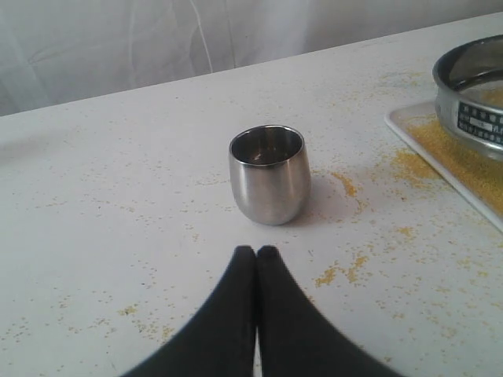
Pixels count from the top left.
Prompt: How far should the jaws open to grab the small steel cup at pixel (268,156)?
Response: Maybe 6.8 cm.

